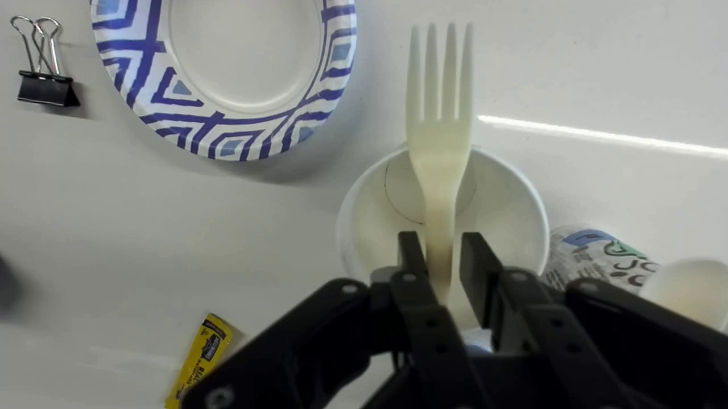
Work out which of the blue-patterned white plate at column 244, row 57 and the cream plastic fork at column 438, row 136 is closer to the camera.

the cream plastic fork

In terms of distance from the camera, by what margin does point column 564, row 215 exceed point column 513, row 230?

9 centimeters

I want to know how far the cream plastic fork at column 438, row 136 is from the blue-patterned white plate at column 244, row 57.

17 centimeters

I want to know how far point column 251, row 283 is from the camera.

32 centimeters

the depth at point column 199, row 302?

33 centimeters

